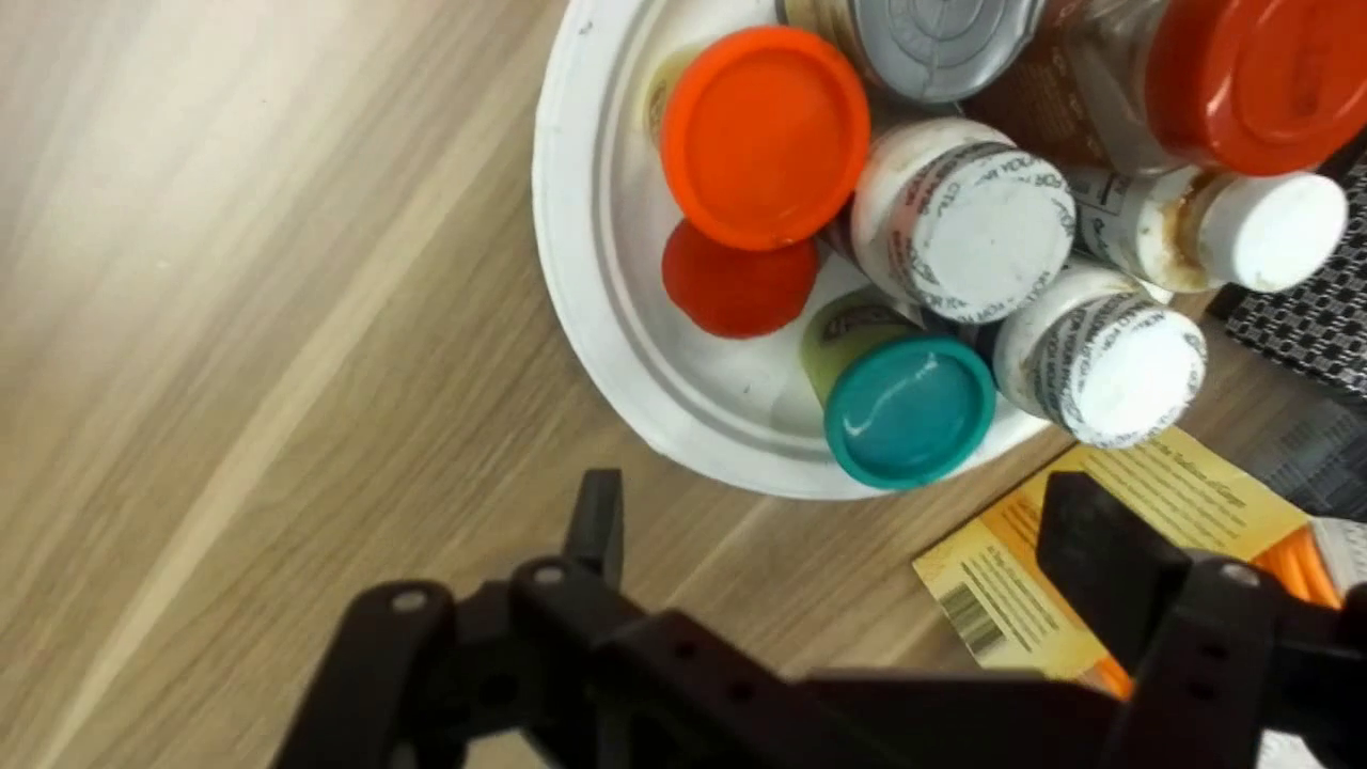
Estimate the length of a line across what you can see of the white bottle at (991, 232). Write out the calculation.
True size ≈ 5.0 cm
Edges: (861, 180), (1064, 261)
Size in the image = sqrt((1064 - 861)^2 + (261 - 180)^2) = 219 px
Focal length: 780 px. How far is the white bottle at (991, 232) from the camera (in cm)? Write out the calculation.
Distance from the camera = focal length * true size / size in the image = 780 * 5.0 / 219 = 17.8 cm
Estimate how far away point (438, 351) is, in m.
0.252
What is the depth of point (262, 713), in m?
0.307
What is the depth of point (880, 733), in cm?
8.6
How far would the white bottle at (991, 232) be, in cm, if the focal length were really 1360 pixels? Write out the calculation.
Distance from the camera = focal length * true size / size in the image = 1360 * 5.0 / 219 = 31.1 cm
